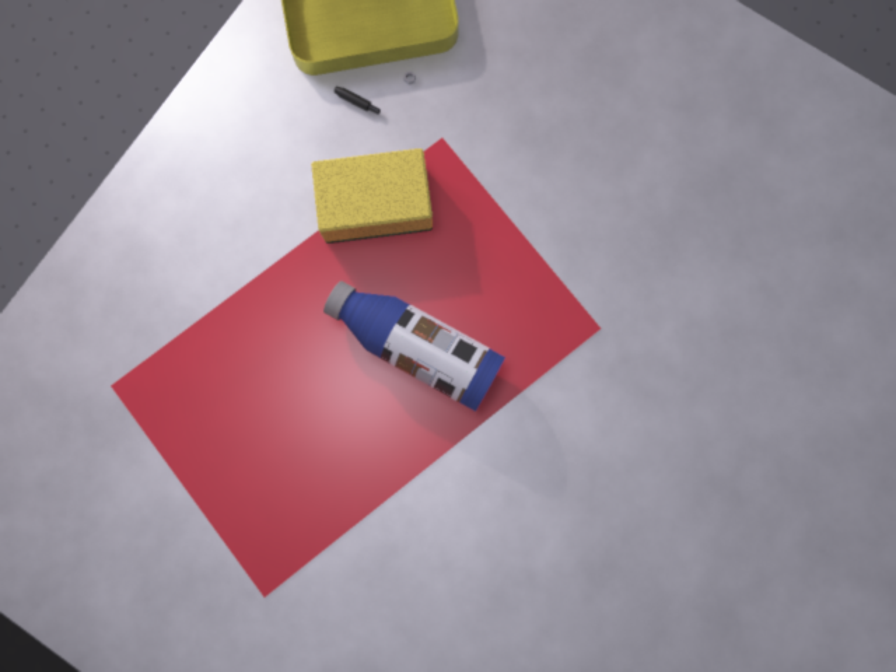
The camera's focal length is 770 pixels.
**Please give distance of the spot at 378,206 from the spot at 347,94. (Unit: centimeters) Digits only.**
12.0

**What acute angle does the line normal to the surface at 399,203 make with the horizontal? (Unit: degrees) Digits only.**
90

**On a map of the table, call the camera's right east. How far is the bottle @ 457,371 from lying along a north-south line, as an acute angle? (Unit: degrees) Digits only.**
61

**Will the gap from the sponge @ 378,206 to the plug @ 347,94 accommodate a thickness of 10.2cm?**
no

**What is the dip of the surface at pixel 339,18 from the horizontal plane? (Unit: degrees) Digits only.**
0

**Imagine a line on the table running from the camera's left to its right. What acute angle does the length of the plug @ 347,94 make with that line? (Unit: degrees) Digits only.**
28

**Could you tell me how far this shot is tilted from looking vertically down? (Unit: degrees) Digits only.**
9

